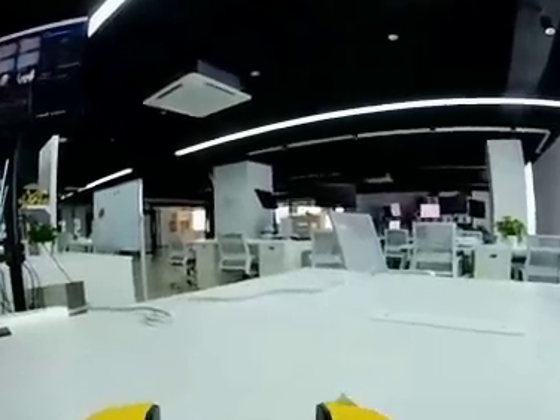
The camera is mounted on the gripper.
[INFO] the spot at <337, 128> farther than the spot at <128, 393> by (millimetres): 4714
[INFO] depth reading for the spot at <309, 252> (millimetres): 4038
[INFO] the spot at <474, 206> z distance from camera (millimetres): 4778
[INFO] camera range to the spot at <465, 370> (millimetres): 282
